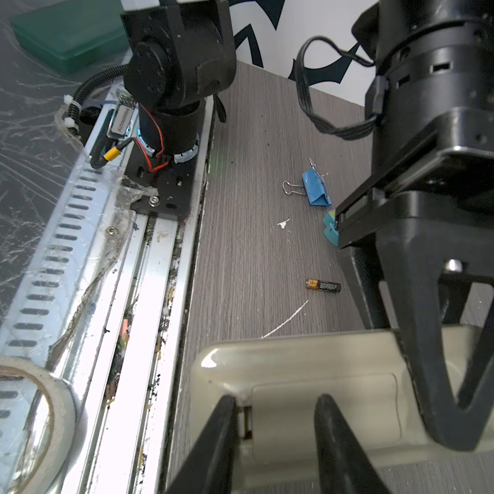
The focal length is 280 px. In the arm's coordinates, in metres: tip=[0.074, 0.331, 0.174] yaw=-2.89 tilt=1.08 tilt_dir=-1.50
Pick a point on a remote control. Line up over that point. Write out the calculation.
Remote control: pixel (298, 363)
Spot straight below the gripper: (272, 409)
Gap right in the picture ≈ 0.009 m
Gap up in the picture ≈ 0.013 m
Picture right, in the arm's axes = (cos(yaw), sin(yaw)) = (cos(-2.89), sin(-2.89)) = (-0.969, -0.249)
Picture up, in the arm's axes = (-sin(yaw), cos(yaw)) = (0.249, -0.969)
Move = gap right · picture right + gap up · picture up = 0.009 · (-0.969, -0.249) + 0.013 · (0.249, -0.969) = (-0.005, -0.015) m
Goal = tip + move = (0.074, 0.331) + (-0.005, -0.015) = (0.069, 0.316) m
Length of the move = √((-0.005)² + (-0.015)²) = 0.016 m
Lined up before the move (within 0.02 m)? 0.016 < 0.02, so yes
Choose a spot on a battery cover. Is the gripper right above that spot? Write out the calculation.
Battery cover: pixel (354, 411)
Spot straight below the gripper: (272, 409)
Gap right in the picture ≈ 0.031 m
Gap up in the picture ≈ -0.001 m
Picture right, in the arm's axes = (cos(yaw), sin(yaw)) = (cos(-2.89), sin(-2.89)) = (-0.969, -0.249)
Picture up, in the arm's axes = (-sin(yaw), cos(yaw)) = (0.249, -0.969)
Move = gap right · picture right + gap up · picture up = 0.031 · (-0.969, -0.249) + (-0.001) · (0.249, -0.969) = (-0.030, -0.007) m
Goal = tip + move = (0.074, 0.331) + (-0.030, -0.007) = (0.044, 0.324) m
Length of the move = √((-0.030)² + (-0.007)²) = 0.031 m
Lined up (within 0.02 m)? 0.031 ≥ 0.02, so no
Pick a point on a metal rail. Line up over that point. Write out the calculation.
Metal rail: pixel (140, 299)
Spot straight below the gripper: (272, 409)
Gap right in the picture ≈ -0.075 m
Gap up in the picture ≈ 0.096 m
Picture right, in the arm's axes = (cos(yaw), sin(yaw)) = (cos(-2.89), sin(-2.89)) = (-0.969, -0.249)
Picture up, in the arm's axes = (-sin(yaw), cos(yaw)) = (0.249, -0.969)
Move = gap right · picture right + gap up · picture up = -0.075 · (-0.969, -0.249) + 0.096 · (0.249, -0.969) = (0.097, -0.074) m
Goal = tip + move = (0.074, 0.331) + (0.097, -0.074) = (0.171, 0.257) m
Length of the move = √(0.097² + (-0.074)²) = 0.122 m
Lined up before the move (within 0.02 m)? 0.122 ≥ 0.02, so no
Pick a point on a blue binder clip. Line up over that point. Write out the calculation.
Blue binder clip: pixel (315, 188)
Spot straight below the gripper: (272, 409)
Gap right in the picture ≈ 0.108 m
Gap up in the picture ≈ 0.268 m
Picture right, in the arm's axes = (cos(yaw), sin(yaw)) = (cos(-2.89), sin(-2.89)) = (-0.969, -0.249)
Picture up, in the arm's axes = (-sin(yaw), cos(yaw)) = (0.249, -0.969)
Move = gap right · picture right + gap up · picture up = 0.108 · (-0.969, -0.249) + 0.268 · (0.249, -0.969) = (-0.038, -0.287) m
Goal = tip + move = (0.074, 0.331) + (-0.038, -0.287) = (0.036, 0.044) m
Length of the move = √((-0.038)² + (-0.287)²) = 0.290 m
Lined up before the move (within 0.02 m)? 0.290 ≥ 0.02, so no
